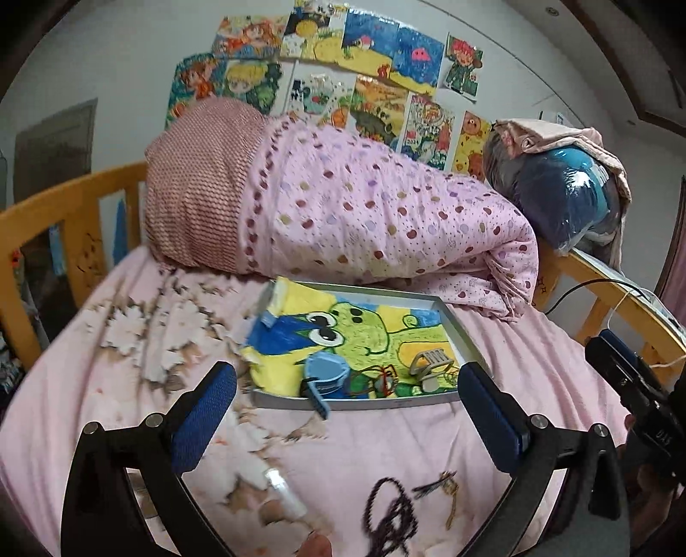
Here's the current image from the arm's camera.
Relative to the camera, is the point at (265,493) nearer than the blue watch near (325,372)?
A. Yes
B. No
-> A
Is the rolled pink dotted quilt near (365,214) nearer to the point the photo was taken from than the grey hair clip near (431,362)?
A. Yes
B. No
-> B
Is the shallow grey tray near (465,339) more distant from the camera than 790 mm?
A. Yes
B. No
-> B
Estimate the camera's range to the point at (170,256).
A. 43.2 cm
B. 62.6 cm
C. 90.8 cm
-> A
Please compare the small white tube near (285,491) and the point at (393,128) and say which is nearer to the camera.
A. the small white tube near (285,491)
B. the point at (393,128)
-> A
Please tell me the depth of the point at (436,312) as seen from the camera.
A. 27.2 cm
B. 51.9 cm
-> B
